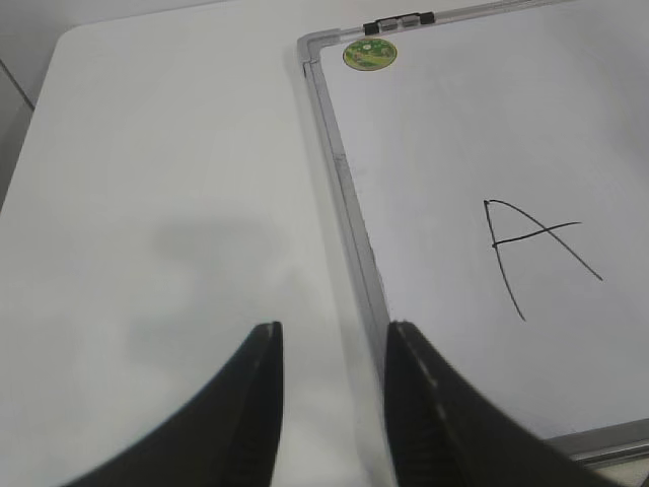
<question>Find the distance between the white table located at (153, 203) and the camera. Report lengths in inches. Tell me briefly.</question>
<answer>The estimated depth of the white table located at (153, 203) from the camera is 17.2 inches.</answer>
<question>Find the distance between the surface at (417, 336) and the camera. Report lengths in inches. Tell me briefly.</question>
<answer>The estimated depth of the surface at (417, 336) from the camera is 4.3 inches.</answer>
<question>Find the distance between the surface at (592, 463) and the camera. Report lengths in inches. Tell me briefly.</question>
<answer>The estimated depth of the surface at (592, 463) from the camera is 11.2 inches.</answer>
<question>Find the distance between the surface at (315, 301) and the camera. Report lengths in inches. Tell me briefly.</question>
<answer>The estimated depth of the surface at (315, 301) from the camera is 14.4 inches.</answer>
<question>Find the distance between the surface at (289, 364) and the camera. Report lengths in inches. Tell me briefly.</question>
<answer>The estimated depth of the surface at (289, 364) from the camera is 13.3 inches.</answer>
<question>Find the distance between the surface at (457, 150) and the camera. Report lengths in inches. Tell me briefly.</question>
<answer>The estimated depth of the surface at (457, 150) from the camera is 16.9 inches.</answer>
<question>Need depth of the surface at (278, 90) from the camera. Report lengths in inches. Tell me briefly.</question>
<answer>Relative to the camera, the surface at (278, 90) sits at a depth of 20.2 inches.</answer>
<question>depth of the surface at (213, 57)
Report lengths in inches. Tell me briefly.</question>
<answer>The camera is separated from the surface at (213, 57) by 22.0 inches.</answer>
